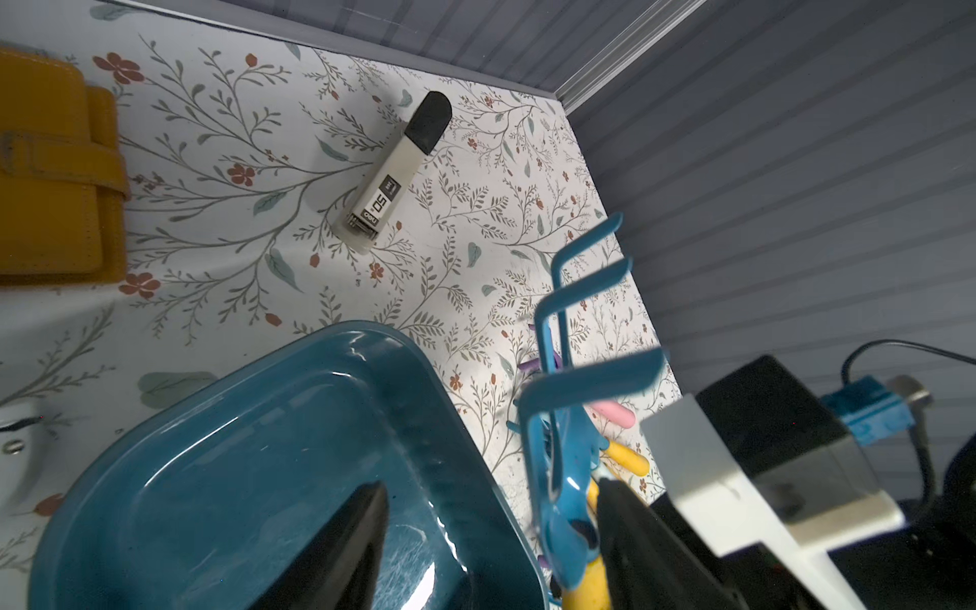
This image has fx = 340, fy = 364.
1. Find the distance between the yellow wallet and the camera. Give it in inches.
6.2
2. how much do we translate the arm in the plane at right angles to the fingers to target the yellow wallet
Give it in inches. Use signs: + is right and up.
(-7.3, 1.8)
